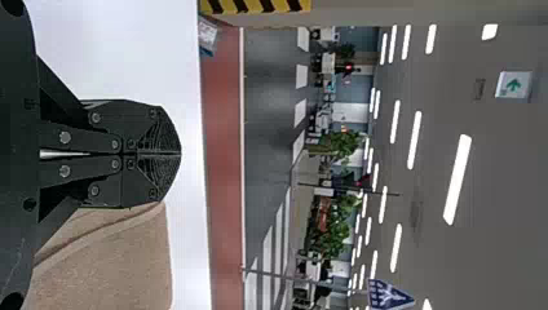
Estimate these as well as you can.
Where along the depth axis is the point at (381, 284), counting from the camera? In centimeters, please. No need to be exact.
The point at (381, 284) sits about 329 centimeters away.
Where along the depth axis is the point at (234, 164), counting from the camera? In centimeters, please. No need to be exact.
The point at (234, 164) sits about 319 centimeters away.
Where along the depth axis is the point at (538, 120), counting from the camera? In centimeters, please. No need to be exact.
The point at (538, 120) sits about 239 centimeters away.
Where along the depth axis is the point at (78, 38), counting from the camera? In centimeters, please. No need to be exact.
The point at (78, 38) sits about 26 centimeters away.
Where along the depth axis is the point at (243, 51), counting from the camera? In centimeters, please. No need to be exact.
The point at (243, 51) sits about 311 centimeters away.
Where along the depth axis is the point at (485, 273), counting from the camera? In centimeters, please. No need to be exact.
The point at (485, 273) sits about 300 centimeters away.
